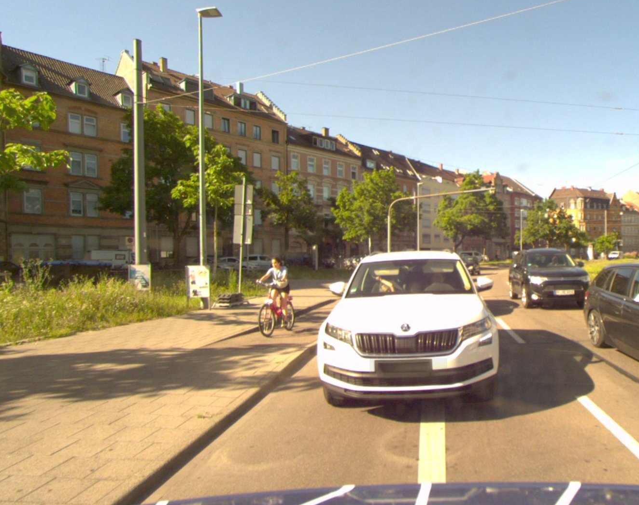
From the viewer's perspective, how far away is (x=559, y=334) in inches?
316

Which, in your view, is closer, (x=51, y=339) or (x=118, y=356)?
(x=118, y=356)

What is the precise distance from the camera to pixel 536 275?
10.8 m

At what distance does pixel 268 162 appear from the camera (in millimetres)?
57497

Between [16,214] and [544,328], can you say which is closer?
[544,328]

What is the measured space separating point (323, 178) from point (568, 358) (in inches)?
2274

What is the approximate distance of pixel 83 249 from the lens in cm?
4624

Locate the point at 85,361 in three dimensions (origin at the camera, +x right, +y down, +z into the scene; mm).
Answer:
(-3377, 1697, 7853)

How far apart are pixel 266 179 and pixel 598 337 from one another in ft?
175

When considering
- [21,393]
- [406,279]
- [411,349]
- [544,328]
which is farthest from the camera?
[544,328]

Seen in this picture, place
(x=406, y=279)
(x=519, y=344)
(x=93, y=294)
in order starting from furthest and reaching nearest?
(x=93, y=294) > (x=519, y=344) > (x=406, y=279)

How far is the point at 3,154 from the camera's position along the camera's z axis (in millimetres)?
12806

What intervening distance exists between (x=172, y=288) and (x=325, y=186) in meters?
45.6

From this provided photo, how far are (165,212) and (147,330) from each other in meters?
24.1

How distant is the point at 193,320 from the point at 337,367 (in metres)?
8.82

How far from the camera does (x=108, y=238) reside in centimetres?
4729

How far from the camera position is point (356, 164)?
66.5 meters

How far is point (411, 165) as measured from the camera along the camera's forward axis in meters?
77.8

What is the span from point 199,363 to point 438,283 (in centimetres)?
423

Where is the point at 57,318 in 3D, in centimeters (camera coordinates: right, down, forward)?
(-499, 136, 1047)

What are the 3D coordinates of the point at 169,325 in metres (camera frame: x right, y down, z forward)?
(-3.24, 1.72, 11.48)

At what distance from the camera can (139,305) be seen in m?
12.0

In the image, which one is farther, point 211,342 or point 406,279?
point 211,342
